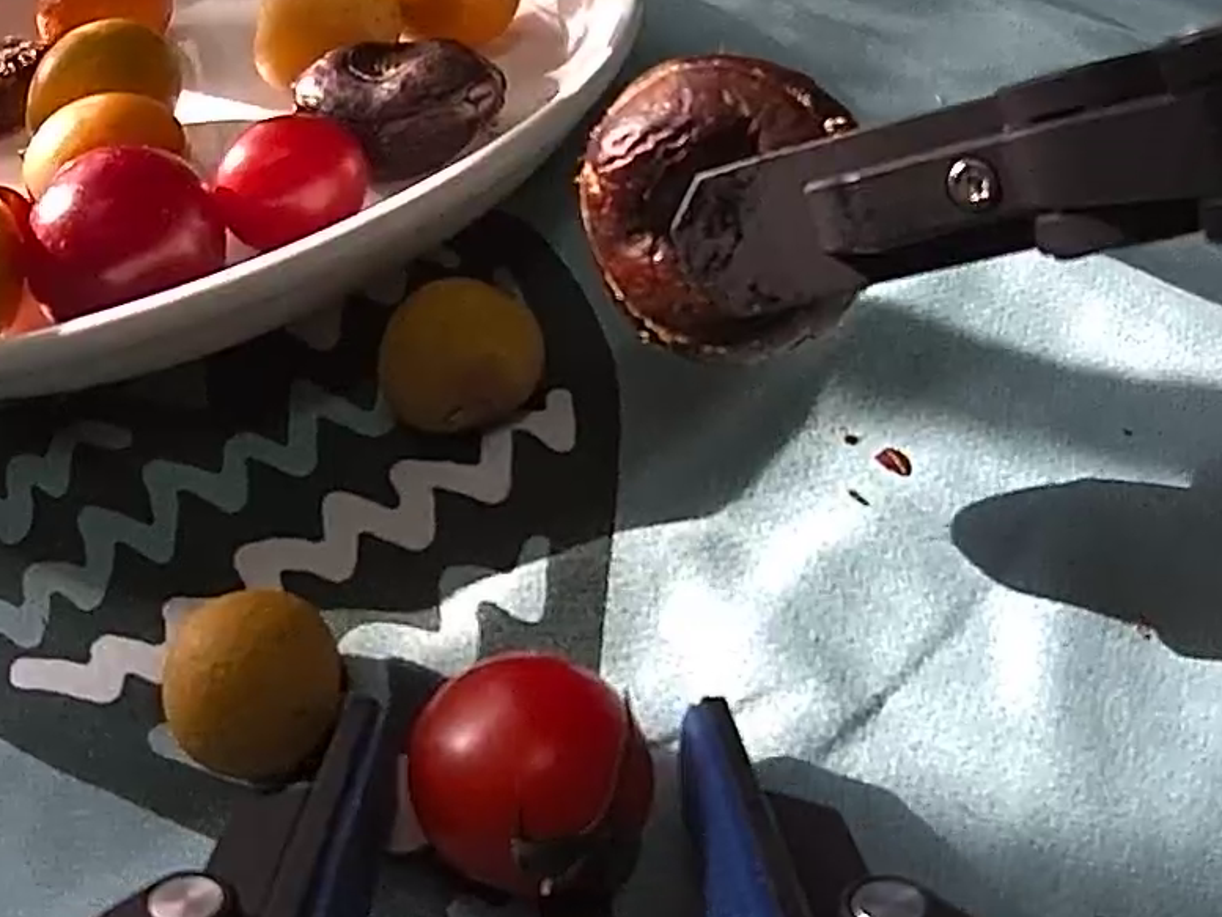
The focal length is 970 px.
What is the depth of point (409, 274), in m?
0.20
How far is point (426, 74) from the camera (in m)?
0.20
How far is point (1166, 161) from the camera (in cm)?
6.6
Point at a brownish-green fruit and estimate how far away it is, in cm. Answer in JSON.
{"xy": [250, 684], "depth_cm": 12.2}
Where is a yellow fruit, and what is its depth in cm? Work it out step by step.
Position in the image: (460, 353)
Opposite edges: (378, 355), (544, 355)
Size in pixels = 544 - 378 = 166 px
Physical size ≈ 2.9 cm
Distance from the camera = focal length * physical size / size in pixels = 970 * 2.9 / 166 = 16.9 cm
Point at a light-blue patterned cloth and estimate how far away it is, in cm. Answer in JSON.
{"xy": [1005, 452], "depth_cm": 16.1}
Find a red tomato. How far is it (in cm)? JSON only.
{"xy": [526, 769], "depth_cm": 10.4}
